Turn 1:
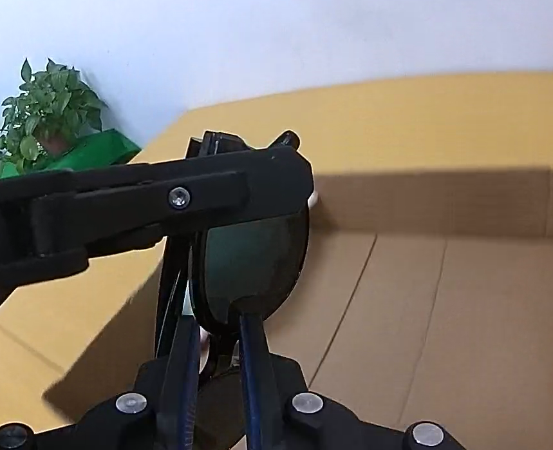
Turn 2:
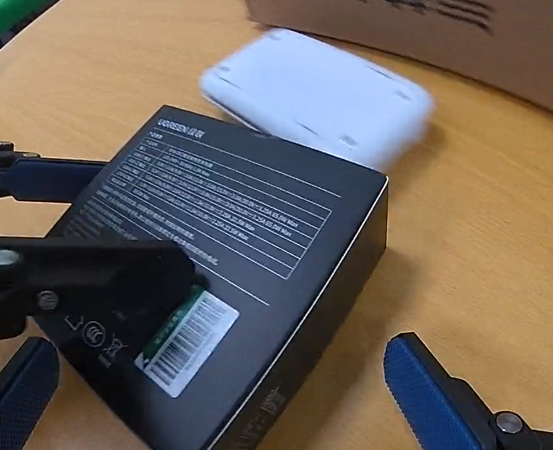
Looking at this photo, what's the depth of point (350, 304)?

Point (350, 304) sits about 132 mm away.

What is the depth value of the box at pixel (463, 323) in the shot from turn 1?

319 mm from the camera.

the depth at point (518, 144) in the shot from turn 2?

Looks like 156 mm.

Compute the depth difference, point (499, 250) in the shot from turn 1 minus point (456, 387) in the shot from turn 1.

85 mm farther.

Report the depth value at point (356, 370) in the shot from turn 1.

It's roughly 322 mm from the lens.

